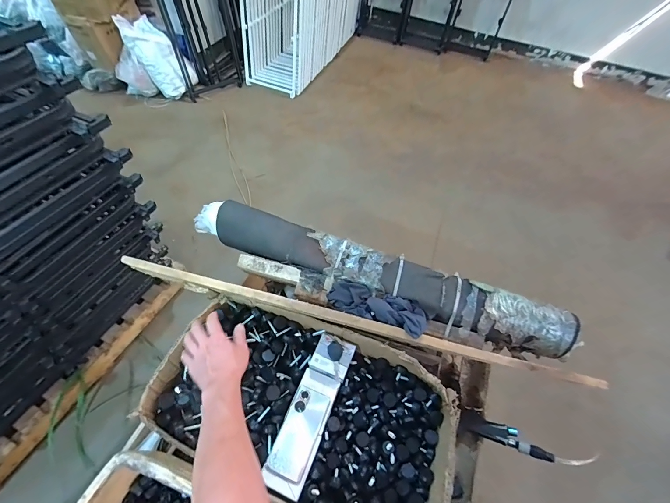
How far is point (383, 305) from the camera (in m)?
0.677
